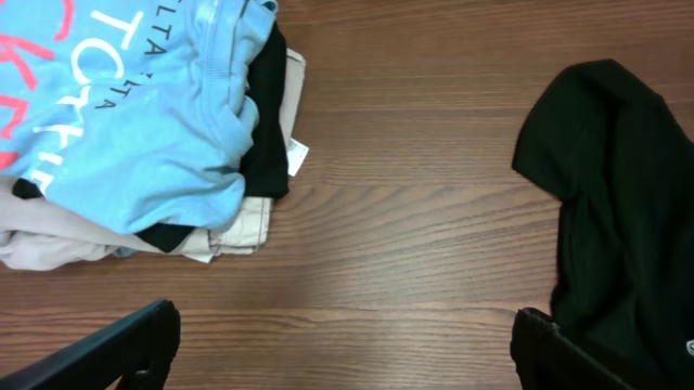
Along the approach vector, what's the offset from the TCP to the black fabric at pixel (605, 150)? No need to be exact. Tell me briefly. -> 12 inches along the approach axis.
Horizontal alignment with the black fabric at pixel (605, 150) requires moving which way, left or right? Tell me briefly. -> The black fabric at pixel (605, 150)? right.
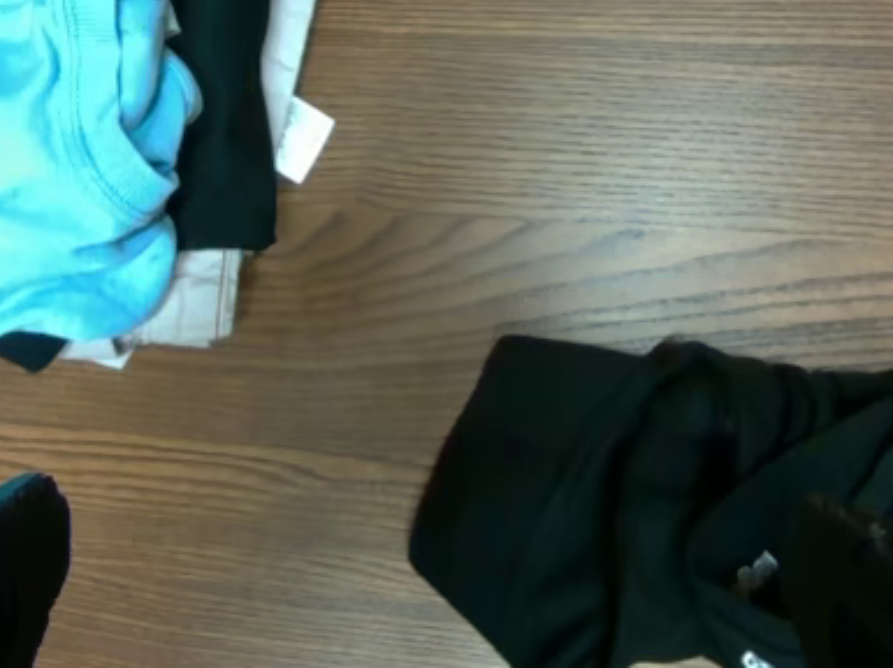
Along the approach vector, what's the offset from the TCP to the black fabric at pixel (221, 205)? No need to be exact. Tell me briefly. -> 9 inches along the approach axis.
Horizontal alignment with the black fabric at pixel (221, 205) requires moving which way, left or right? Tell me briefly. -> The black fabric at pixel (221, 205)? left.
